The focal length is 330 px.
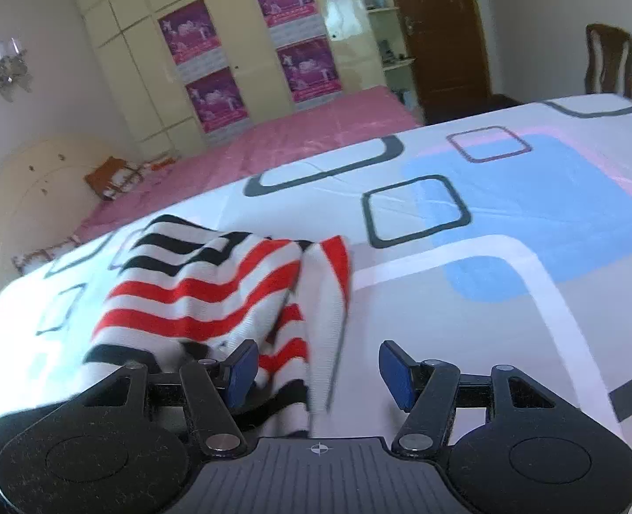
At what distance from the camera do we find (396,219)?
1.068ft

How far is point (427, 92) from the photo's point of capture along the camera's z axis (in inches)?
103.36

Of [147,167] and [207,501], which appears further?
[147,167]

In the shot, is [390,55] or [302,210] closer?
[302,210]

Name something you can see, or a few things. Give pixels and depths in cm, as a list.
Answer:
- bed [518,316]: 19.8 cm

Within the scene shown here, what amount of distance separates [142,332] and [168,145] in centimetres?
260.1

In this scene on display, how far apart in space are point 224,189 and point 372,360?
417mm

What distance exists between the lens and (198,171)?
1.653 m

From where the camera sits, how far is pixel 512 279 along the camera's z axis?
22.4cm

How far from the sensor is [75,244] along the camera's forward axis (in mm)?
1286

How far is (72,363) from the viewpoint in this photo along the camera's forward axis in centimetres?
30.6

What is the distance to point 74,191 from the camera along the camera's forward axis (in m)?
1.529

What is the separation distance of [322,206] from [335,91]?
221.2 cm

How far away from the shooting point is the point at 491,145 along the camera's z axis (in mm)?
388

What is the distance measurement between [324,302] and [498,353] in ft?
0.439

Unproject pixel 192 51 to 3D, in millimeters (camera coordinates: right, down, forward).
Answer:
(-918, -1530, 1961)

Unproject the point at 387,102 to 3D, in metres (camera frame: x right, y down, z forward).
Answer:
(0.345, -0.756, 1.450)

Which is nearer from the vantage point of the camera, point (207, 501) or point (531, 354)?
point (207, 501)
